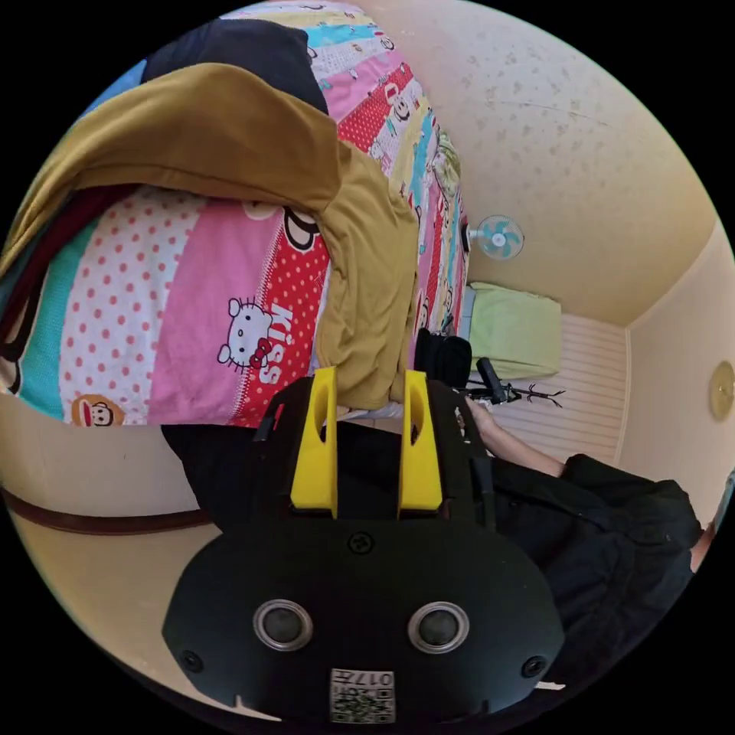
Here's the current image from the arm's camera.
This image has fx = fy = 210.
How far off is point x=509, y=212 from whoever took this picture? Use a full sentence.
Point x=509, y=212 appears at a camera distance of 124.0cm.

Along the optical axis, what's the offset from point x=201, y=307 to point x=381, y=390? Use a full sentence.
The offset in depth of point x=381, y=390 relative to point x=201, y=307 is 36.6cm.

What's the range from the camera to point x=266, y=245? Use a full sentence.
The estimated depth of point x=266, y=245 from the camera is 24.7cm.

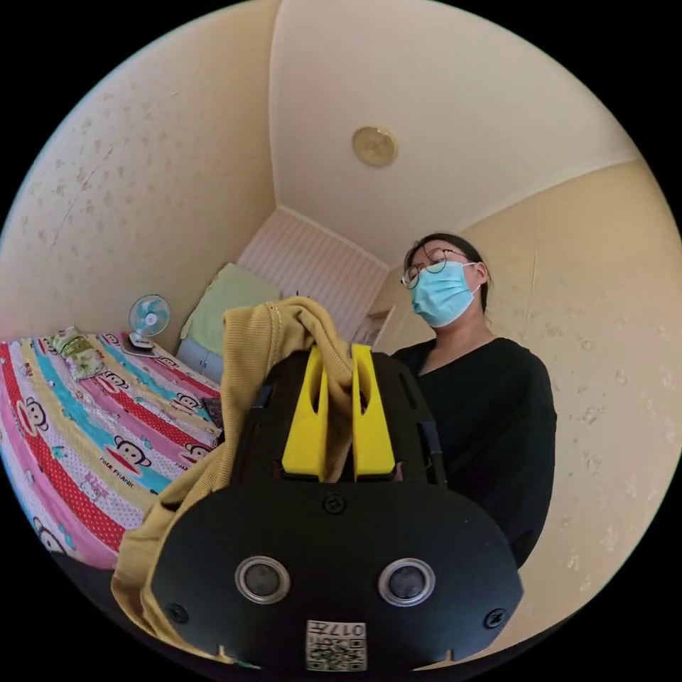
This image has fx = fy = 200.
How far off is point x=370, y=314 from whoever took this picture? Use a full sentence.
Point x=370, y=314 appears at a camera distance of 312.1cm.

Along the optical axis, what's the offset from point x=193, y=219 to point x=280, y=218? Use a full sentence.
The offset in depth of point x=280, y=218 relative to point x=193, y=219 is 153.3cm.

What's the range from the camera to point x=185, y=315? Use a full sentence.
The estimated depth of point x=185, y=315 from the camera is 210.3cm.

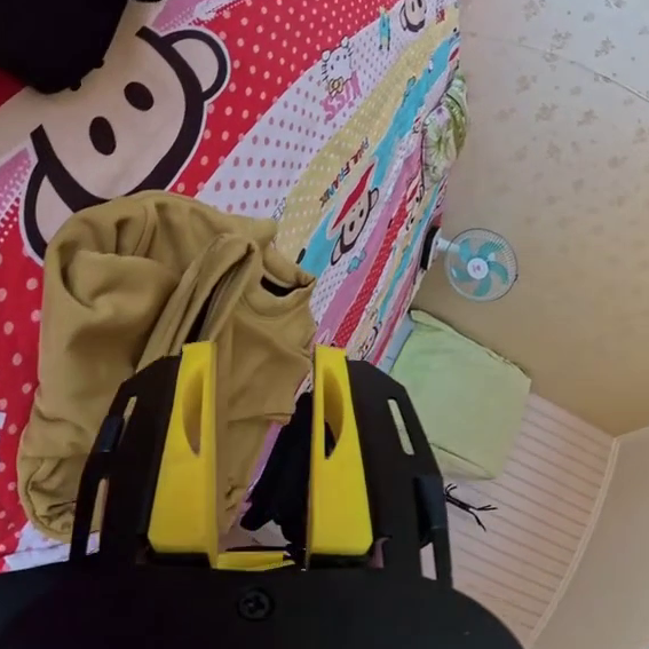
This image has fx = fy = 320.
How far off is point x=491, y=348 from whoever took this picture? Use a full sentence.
Point x=491, y=348 appears at a camera distance of 261.8cm.

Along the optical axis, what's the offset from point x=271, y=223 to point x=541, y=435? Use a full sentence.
The offset in depth of point x=541, y=435 relative to point x=271, y=223 is 225.9cm.

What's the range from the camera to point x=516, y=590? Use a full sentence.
The estimated depth of point x=516, y=590 from the camera is 199.1cm.

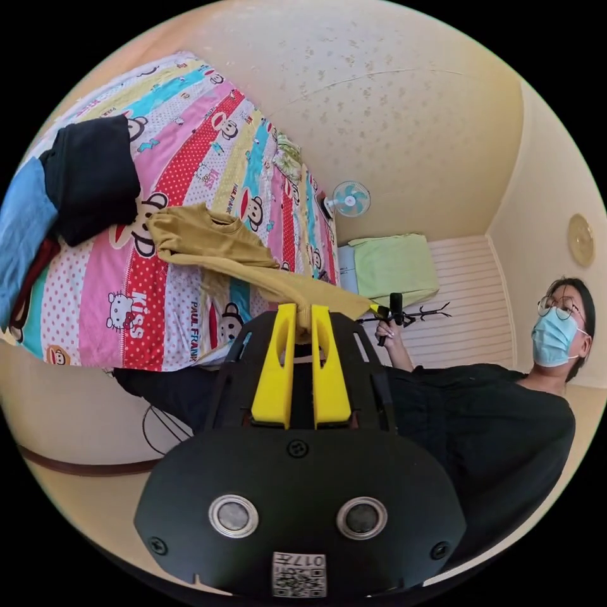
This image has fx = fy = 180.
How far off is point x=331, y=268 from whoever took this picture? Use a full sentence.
Point x=331, y=268 appears at a camera distance of 154.7cm.

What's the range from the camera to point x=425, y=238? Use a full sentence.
The estimated depth of point x=425, y=238 from the camera is 230.4cm.

